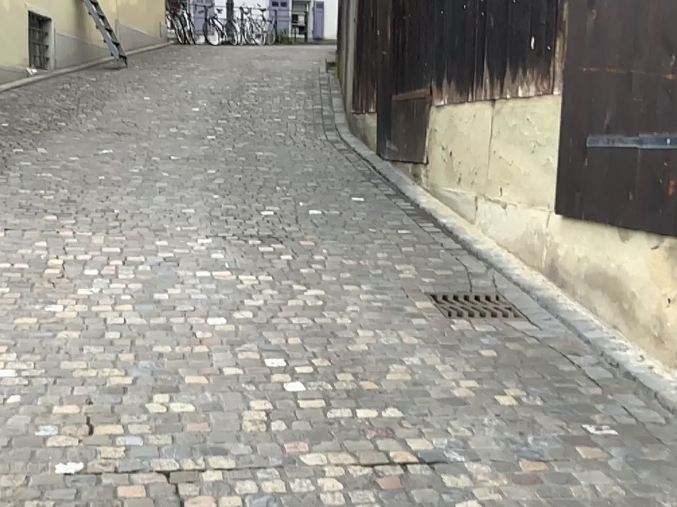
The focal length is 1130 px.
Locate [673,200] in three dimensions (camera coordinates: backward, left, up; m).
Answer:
(-4.58, -1.30, 0.20)

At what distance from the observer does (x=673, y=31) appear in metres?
4.63

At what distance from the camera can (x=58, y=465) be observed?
11.3ft

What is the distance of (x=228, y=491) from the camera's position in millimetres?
3347

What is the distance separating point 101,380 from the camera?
4270 millimetres

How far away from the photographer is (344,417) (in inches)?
158

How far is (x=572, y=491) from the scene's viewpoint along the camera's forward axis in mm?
3474

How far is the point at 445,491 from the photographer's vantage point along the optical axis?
11.2 ft

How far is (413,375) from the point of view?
4527 mm

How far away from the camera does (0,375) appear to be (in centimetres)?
426
